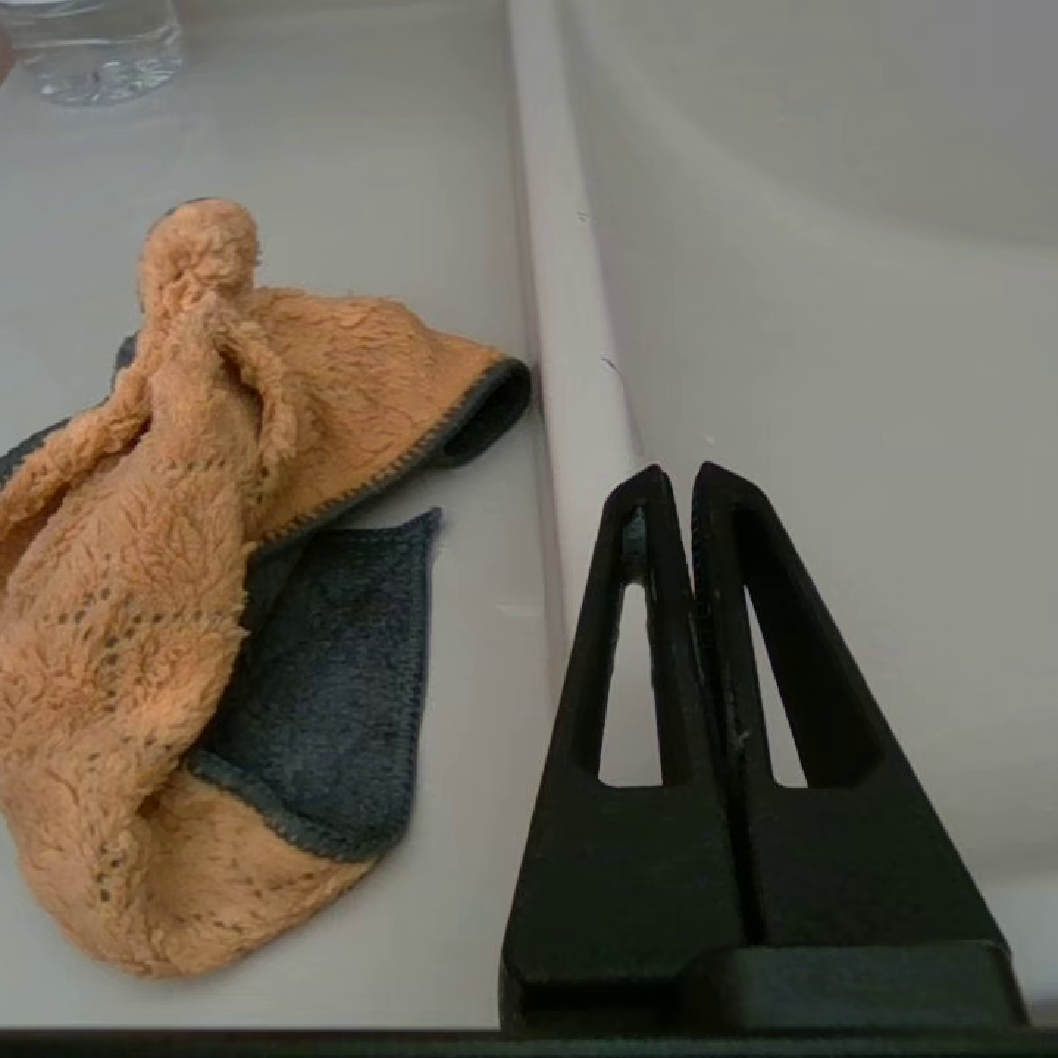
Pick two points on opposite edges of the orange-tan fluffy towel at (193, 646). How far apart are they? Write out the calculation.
Real size ~ 14.9 cm
Endpoints: (46, 908), (388, 302)
Size in the image = sqrt((388 - 46)**2 + (908 - 302)**2) = 696 px
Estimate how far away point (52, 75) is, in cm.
39.6
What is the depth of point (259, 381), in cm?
19.4
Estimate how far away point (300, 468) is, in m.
0.21
